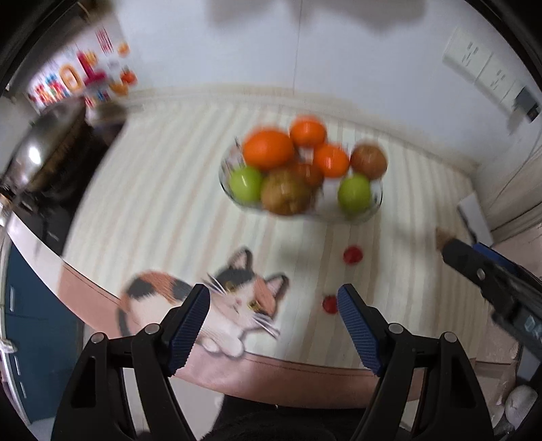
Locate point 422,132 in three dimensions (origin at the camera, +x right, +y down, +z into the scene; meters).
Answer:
(0.359, -0.234, 0.360)

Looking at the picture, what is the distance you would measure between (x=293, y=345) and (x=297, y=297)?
7.3 centimetres

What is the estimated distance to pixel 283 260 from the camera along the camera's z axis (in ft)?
1.01

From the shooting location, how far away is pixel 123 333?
25.6 cm

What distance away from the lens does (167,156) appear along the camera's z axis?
1.233 ft

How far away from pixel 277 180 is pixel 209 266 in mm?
163

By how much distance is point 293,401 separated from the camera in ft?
0.76

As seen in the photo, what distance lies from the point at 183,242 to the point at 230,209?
95 mm

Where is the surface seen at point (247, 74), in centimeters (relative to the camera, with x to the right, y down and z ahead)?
(-5.4, -33.3, 35.4)

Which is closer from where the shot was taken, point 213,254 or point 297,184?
point 297,184

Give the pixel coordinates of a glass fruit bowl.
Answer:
(226, 185)

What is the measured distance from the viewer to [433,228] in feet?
1.08

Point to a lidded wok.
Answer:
(37, 159)

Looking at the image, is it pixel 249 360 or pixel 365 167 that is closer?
pixel 249 360

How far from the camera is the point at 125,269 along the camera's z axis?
0.30 m

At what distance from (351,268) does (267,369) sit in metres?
0.20

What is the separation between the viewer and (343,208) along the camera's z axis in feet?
1.03

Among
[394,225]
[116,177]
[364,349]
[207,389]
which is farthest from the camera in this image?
[116,177]

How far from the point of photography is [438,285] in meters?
0.29
